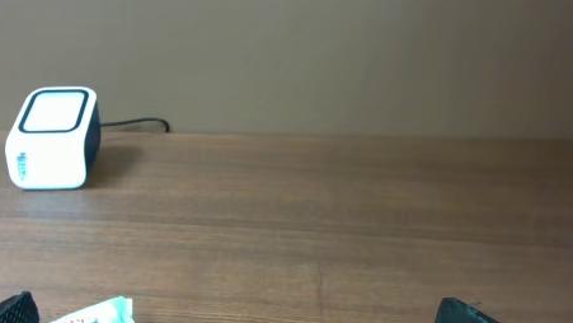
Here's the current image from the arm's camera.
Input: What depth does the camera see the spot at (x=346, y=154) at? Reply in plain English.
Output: The range from the camera to the spot at (x=346, y=154) is 58.7 centimeters.
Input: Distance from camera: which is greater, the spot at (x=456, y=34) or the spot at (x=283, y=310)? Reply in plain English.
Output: Seen from the camera, of the spot at (x=456, y=34) and the spot at (x=283, y=310) the further one is the spot at (x=456, y=34).
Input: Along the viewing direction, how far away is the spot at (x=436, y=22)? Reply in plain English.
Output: The scene depth at the spot at (x=436, y=22) is 57.6 centimeters.
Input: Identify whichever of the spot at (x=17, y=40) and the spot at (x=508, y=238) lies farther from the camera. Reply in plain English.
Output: Comparing the spot at (x=17, y=40) with the spot at (x=508, y=238), the object at greater depth is the spot at (x=17, y=40).
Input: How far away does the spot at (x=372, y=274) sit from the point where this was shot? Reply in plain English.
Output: From the viewpoint of this photo, the spot at (x=372, y=274) is 37.1 centimeters away.
